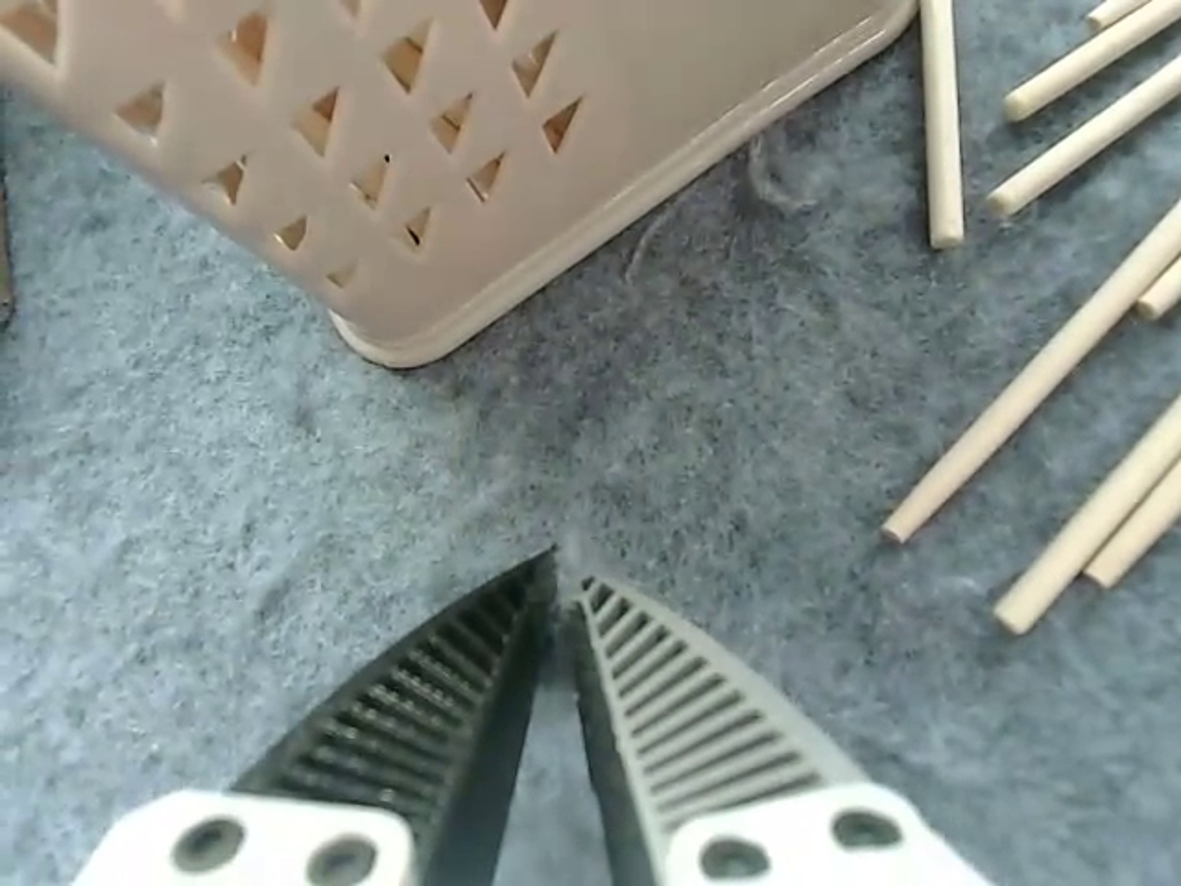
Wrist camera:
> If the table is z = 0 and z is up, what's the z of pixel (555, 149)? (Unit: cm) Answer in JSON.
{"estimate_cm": 2.9}
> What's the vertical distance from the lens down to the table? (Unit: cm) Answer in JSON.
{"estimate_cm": 15.0}
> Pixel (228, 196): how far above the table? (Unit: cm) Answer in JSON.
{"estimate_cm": 6.1}
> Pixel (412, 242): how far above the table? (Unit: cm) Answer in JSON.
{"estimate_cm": 3.1}
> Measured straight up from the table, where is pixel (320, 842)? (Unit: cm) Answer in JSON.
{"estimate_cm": 8.0}
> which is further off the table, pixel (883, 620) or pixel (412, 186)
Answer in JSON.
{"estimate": "pixel (412, 186)"}
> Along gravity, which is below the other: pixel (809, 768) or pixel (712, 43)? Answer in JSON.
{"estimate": "pixel (712, 43)"}
